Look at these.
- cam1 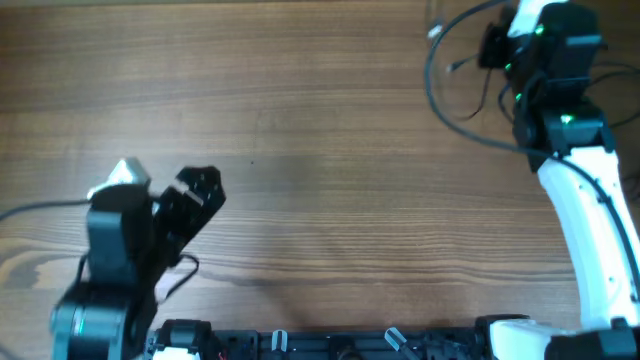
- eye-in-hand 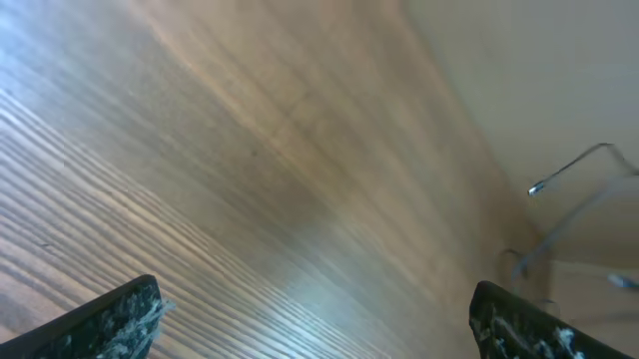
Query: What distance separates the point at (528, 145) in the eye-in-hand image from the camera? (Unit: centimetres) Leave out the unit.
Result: 69.3
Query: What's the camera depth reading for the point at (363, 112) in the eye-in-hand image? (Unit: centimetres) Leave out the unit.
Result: 48.7
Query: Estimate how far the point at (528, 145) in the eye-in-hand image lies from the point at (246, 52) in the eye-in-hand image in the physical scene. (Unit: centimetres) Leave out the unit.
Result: 62.8
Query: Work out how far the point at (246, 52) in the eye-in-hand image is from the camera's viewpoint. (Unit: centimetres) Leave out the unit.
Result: 37.2
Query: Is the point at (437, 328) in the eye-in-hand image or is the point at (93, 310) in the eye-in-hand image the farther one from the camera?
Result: point at (437, 328) in the eye-in-hand image
